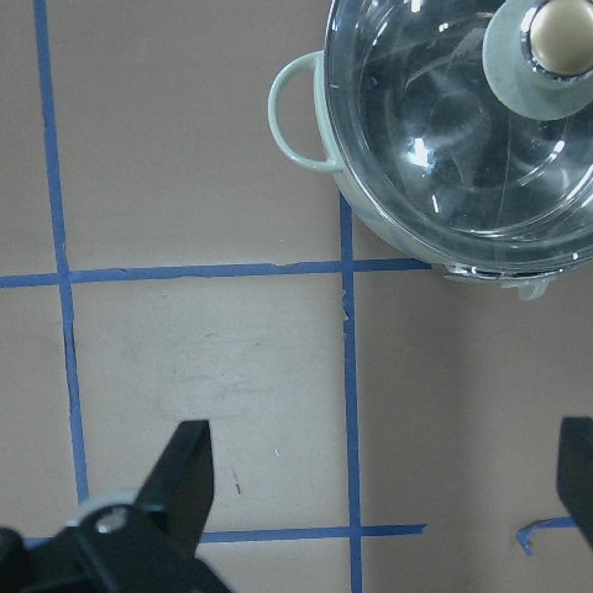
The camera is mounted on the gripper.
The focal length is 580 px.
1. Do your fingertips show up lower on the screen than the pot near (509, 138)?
yes
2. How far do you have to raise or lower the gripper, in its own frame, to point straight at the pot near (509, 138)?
up by 9.6 cm
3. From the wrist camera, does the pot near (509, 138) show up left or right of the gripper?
right
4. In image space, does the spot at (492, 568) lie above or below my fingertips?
below
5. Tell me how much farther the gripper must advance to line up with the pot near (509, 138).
29.8 cm
